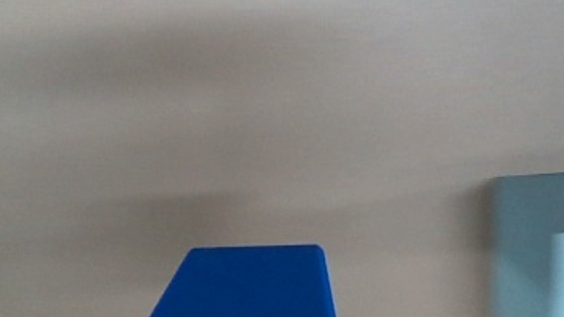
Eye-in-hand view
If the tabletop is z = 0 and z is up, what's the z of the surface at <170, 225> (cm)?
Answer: ~0.0 cm.
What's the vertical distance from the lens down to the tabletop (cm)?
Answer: ~29.9 cm.
